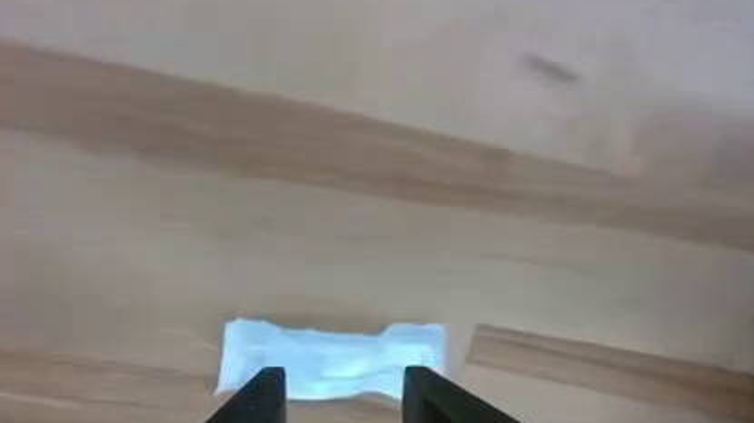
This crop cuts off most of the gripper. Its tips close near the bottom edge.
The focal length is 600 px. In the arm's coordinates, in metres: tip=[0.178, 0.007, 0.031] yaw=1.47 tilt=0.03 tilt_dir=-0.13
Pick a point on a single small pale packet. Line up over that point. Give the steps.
Single small pale packet: at (333, 354)
Spot straight below the gripper: (346, 306)
Gap right in the image: about -0.003 m
Gap up in the image: about -0.013 m
Image right, in the arm's axes = (cos(yaw), sin(yaw)) = (cos(1.47), sin(1.47)) = (0.101, 0.995)
Image up, in the arm's axes = (-sin(yaw), cos(yaw)) = (-0.995, 0.101)
Move = gap right * image right + gap up * image up = -0.003 * (0.101, 0.995) + (-0.013) * (-0.995, 0.101) = (0.013, -0.004) m
New position = tip + move = (0.178, 0.007) + (0.013, -0.004) = (0.191, 0.003) m
Length of the move = sqrt(0.013^2 + (-0.004)^2) = 0.014 m
Lined up before the move (within 0.02 m)? 0.014 < 0.02, so yes
